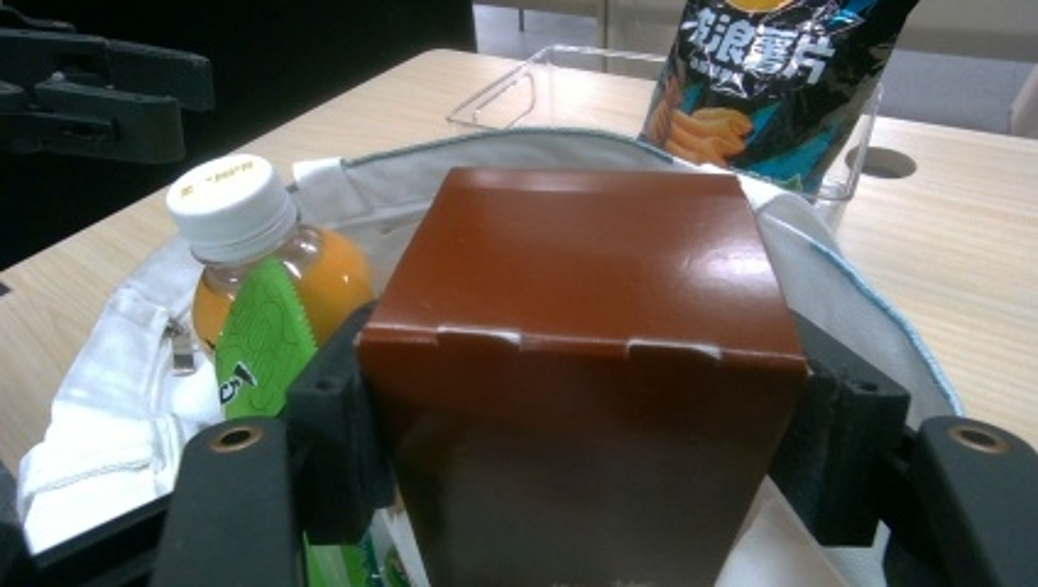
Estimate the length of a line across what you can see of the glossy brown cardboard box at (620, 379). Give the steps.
Real span ≈ 5.8 cm
Endpoints: (365, 379), (804, 379)
Apparent span = 804 - 365 = 439 px
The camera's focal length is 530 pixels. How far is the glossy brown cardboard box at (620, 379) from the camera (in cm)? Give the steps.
Depth = focal length × real span / apparent span = 530 × 5.8 / 439 = 7.0 cm
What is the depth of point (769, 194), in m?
0.149
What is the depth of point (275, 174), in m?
0.150
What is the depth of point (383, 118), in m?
0.564
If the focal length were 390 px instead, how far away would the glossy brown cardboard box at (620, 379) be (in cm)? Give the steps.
Depth = focal length × real span / apparent span = 390 × 5.8 / 439 = 5.2 cm
